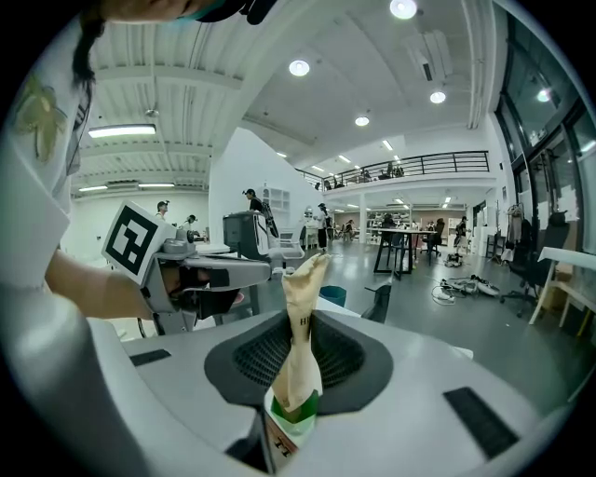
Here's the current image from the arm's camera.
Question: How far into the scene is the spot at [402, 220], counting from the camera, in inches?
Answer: The camera is 201.4 in from the spot at [402, 220].

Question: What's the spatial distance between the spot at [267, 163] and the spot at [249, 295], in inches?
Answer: Looks like 145.9 in.

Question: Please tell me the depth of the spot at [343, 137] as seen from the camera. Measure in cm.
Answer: 579.6 cm from the camera.

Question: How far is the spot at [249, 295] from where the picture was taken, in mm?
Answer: 1326 mm or so.

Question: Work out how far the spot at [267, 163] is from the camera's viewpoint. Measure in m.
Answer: About 3.715 m from the camera.

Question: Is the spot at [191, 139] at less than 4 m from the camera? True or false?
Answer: true

